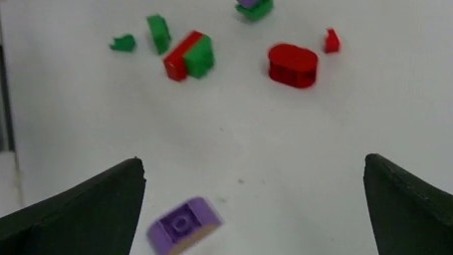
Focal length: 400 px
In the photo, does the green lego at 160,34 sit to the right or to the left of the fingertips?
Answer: Left
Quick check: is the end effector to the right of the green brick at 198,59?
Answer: Yep
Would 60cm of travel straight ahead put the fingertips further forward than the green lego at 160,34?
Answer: Yep
